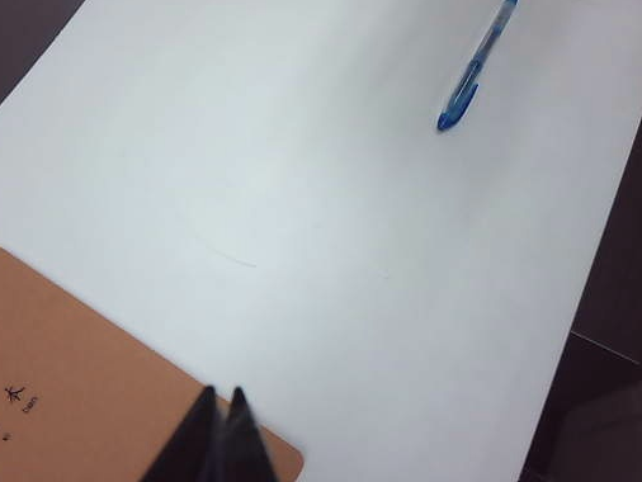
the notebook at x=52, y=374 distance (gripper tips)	31 centimetres
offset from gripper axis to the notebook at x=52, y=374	13 centimetres to the left, then 21 centimetres down
